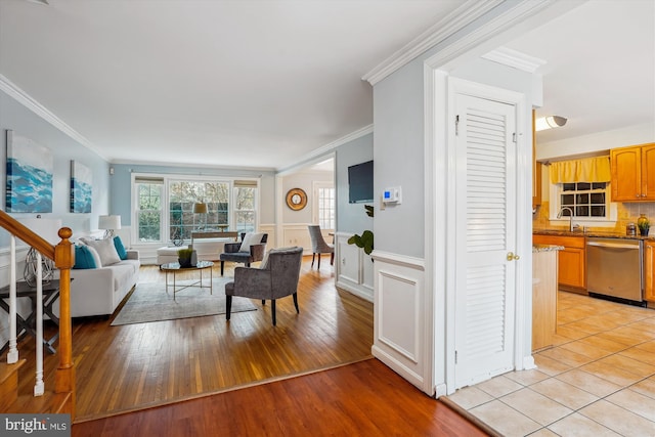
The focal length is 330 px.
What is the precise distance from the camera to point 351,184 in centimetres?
468

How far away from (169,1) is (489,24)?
176cm

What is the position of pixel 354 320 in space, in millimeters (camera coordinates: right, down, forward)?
(305, 1152, 3717)

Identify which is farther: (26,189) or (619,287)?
(619,287)

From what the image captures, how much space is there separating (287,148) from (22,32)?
4.08m

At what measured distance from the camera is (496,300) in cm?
239

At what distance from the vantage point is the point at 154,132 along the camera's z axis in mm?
4840

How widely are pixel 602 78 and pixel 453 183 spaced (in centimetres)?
199

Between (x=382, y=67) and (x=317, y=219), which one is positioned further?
(x=317, y=219)

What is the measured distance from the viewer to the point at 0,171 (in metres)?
2.96

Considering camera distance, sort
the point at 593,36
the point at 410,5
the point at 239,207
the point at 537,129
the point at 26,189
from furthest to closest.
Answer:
1. the point at 239,207
2. the point at 537,129
3. the point at 26,189
4. the point at 593,36
5. the point at 410,5

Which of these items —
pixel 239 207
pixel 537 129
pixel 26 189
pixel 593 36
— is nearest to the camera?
pixel 593 36

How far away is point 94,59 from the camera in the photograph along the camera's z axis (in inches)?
99.5

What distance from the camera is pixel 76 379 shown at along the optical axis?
7.82 ft

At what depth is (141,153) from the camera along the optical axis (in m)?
6.45

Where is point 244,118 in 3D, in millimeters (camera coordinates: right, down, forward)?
(-1037, -1247, 4105)

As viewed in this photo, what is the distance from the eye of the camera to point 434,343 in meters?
2.15

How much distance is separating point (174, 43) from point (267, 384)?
2.47 m

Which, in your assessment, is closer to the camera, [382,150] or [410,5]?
[410,5]

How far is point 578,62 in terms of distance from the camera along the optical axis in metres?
2.60

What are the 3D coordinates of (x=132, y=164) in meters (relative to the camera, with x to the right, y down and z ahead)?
(-4.35, -1.21, 7.37)

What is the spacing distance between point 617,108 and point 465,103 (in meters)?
2.84

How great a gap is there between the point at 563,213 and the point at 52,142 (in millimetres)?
7591
